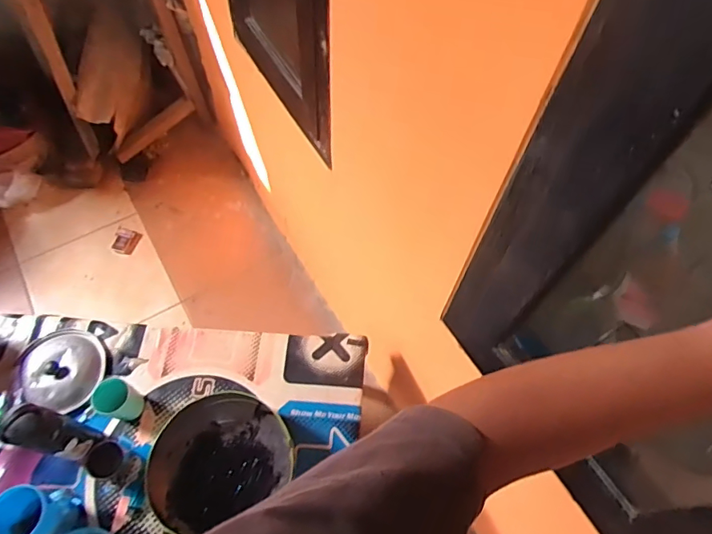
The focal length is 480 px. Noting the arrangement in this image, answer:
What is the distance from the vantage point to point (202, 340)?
112.5 centimetres

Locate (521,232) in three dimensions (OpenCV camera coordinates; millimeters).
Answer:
(187, -38, 541)

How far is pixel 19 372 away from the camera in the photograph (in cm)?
103.6

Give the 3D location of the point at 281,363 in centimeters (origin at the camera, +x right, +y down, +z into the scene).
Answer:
(-16.8, 21.7, 109.1)

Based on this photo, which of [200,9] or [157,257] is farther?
[157,257]

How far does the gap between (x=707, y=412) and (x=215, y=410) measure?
0.885 m

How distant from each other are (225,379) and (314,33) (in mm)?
725

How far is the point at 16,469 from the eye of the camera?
90.2 centimetres

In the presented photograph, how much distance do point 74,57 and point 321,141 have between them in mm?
1218

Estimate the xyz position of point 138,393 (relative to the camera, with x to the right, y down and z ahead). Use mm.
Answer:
(-457, 265, 1028)

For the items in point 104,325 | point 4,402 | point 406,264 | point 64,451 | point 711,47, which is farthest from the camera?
point 406,264

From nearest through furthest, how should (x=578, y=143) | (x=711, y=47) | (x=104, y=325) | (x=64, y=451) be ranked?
1. (x=711, y=47)
2. (x=578, y=143)
3. (x=64, y=451)
4. (x=104, y=325)

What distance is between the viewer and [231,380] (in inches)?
42.14

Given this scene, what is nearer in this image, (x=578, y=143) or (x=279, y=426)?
(x=578, y=143)

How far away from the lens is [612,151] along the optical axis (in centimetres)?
38.8

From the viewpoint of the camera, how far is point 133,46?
1.748 metres

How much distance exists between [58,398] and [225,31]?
0.959 m

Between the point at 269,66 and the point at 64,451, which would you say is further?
the point at 269,66

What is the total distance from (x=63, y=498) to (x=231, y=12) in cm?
107.7

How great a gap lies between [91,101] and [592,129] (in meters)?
1.623

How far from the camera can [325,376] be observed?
1082mm

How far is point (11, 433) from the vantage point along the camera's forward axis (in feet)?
2.558

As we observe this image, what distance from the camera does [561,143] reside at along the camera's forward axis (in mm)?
435
